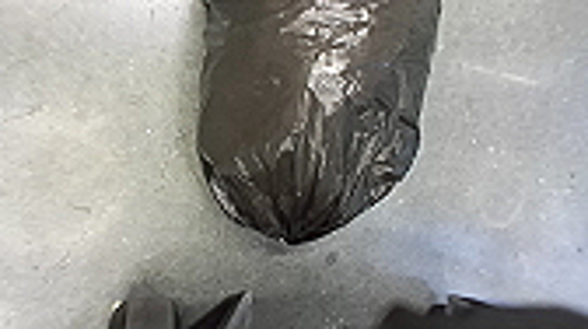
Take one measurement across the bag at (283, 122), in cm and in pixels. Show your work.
Real span ≈ 23.7 cm
Edges: (201, 122), (418, 122)
Span in pixels = 418 - 201 = 217 px
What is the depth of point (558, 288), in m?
0.919
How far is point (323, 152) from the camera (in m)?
0.294
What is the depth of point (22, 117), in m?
0.365
